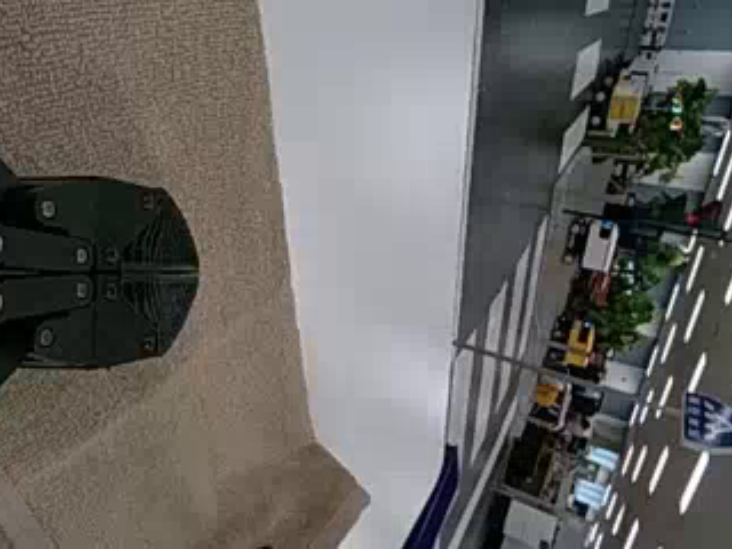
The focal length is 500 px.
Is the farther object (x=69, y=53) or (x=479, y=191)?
(x=479, y=191)

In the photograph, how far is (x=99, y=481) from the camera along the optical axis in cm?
23.1

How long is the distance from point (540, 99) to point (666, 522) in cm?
615.4

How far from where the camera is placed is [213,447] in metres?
0.297

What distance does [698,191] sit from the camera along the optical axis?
9.355 metres

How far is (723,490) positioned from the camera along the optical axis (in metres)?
5.344

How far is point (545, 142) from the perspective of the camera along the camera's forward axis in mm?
5058

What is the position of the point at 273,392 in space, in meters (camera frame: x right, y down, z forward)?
(-0.063, 0.080, 0.334)

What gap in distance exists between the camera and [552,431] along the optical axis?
8.409 metres

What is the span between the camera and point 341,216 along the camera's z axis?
36.8 cm

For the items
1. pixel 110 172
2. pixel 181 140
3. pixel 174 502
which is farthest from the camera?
pixel 174 502

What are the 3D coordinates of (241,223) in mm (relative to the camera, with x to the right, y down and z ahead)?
(-69, -28, 273)

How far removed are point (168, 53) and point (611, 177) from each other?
9.596m

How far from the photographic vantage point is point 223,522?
0.319 meters

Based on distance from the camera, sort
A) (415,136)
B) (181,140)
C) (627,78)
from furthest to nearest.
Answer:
(627,78) → (415,136) → (181,140)

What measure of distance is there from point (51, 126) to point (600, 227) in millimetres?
7968

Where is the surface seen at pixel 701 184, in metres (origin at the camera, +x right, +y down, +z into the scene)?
(6.353, -1.715, 9.330)

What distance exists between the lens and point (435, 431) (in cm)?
76.4

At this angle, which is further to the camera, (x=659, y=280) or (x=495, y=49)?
(x=659, y=280)

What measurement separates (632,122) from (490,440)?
527.7cm

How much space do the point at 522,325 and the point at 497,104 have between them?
3523 mm

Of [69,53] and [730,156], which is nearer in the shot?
[69,53]

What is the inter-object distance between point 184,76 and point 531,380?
8.309m
